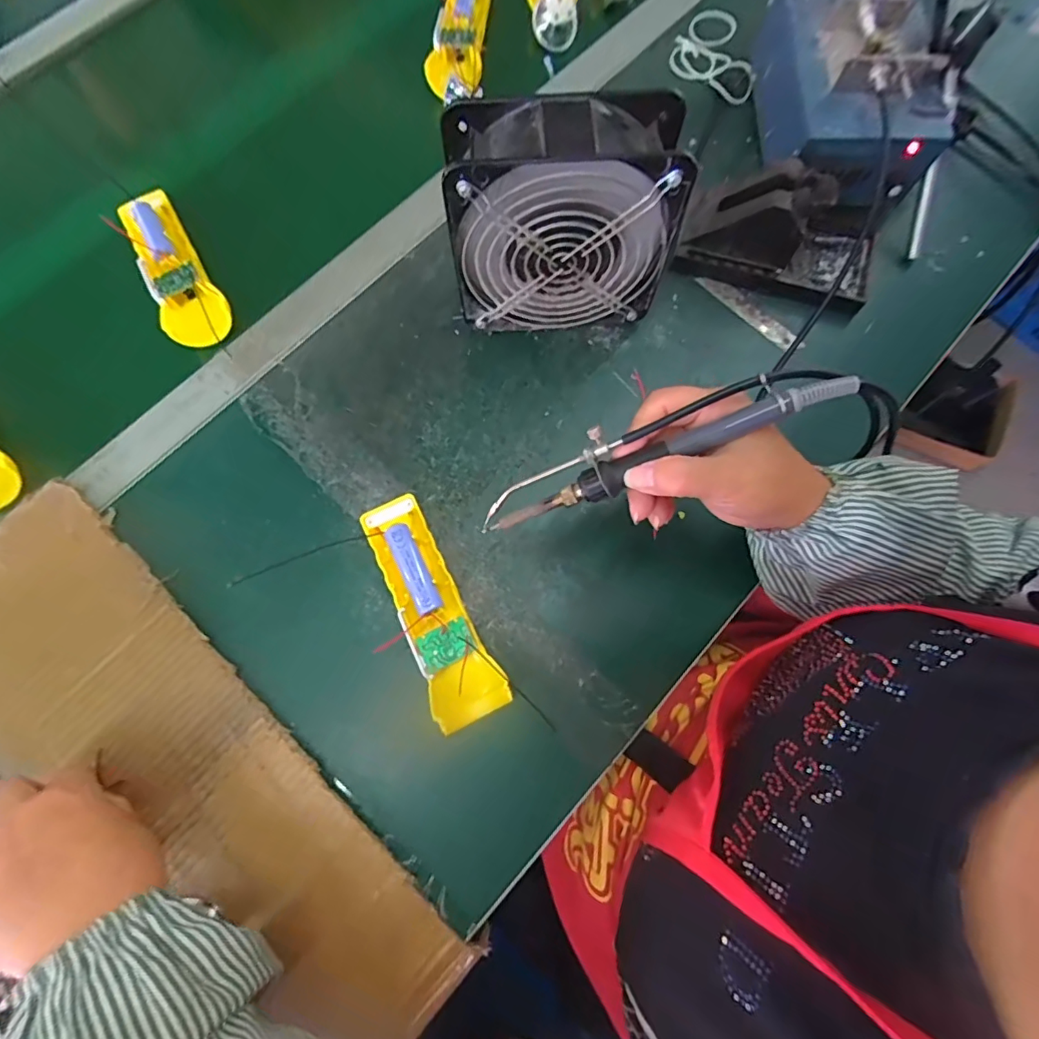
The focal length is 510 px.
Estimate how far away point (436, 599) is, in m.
0.338
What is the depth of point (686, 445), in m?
0.272
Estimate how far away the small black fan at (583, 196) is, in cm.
36.4
